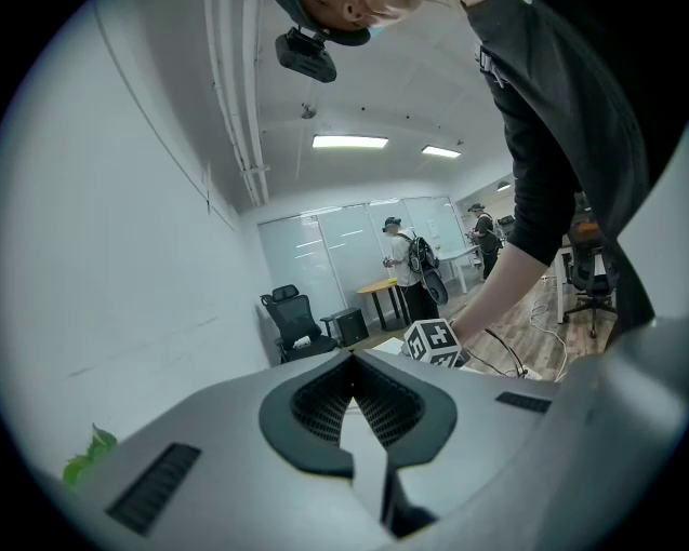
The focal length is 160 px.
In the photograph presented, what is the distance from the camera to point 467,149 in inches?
126.01

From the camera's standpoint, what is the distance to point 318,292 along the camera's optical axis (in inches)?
114.00

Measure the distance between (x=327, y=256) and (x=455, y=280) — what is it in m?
3.507

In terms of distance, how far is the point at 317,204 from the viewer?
298.2 cm

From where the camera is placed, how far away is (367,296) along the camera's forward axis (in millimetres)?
3172

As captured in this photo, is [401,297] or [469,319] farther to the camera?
[401,297]

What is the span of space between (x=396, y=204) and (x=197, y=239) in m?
3.780

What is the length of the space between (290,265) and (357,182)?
232.1cm

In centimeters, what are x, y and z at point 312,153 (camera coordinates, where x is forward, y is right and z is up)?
(272.1, -64.5, 238.4)

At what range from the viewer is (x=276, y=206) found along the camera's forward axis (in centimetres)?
273.2

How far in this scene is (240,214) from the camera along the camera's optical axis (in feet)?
8.203

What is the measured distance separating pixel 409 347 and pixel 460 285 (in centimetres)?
409.5

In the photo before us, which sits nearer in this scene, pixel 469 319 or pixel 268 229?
pixel 469 319

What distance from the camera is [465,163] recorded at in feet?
11.783

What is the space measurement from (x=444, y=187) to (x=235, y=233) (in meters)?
5.678

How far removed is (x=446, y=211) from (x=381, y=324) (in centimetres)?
390.6

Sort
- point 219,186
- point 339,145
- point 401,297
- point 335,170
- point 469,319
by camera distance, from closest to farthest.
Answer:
point 469,319 < point 219,186 < point 339,145 < point 401,297 < point 335,170

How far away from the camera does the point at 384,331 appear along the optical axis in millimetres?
2616

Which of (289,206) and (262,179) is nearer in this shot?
(262,179)

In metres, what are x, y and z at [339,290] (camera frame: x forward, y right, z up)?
(3.012, -0.101, -0.272)

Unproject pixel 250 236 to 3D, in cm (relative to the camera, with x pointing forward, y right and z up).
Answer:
(253.6, -161.3, 67.2)

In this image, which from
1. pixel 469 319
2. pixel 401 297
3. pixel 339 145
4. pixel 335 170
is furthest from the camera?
pixel 335 170

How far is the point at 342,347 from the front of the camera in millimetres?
2520
